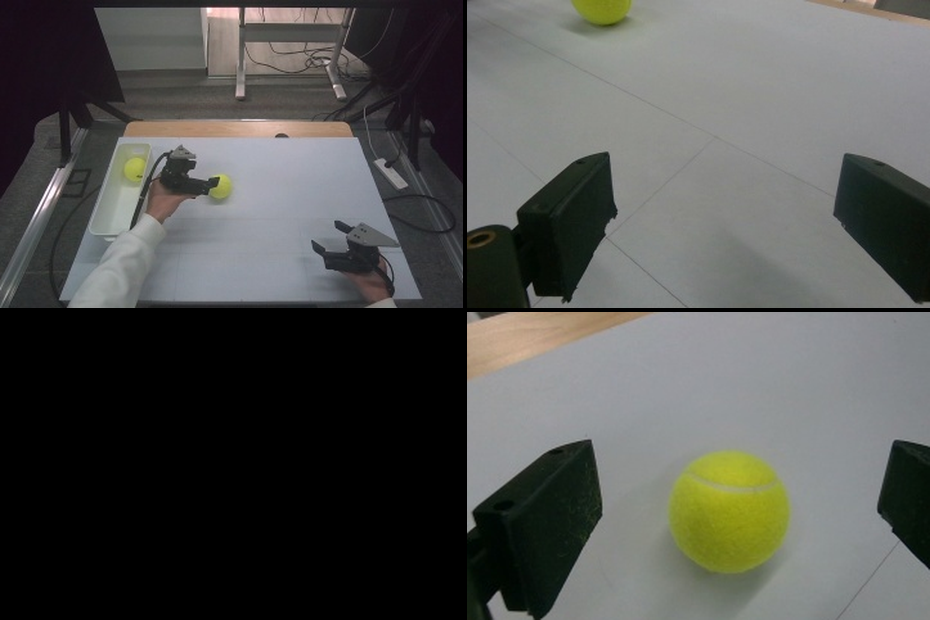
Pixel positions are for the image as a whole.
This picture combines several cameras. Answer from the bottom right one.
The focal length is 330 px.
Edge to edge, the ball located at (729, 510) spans 62 mm.
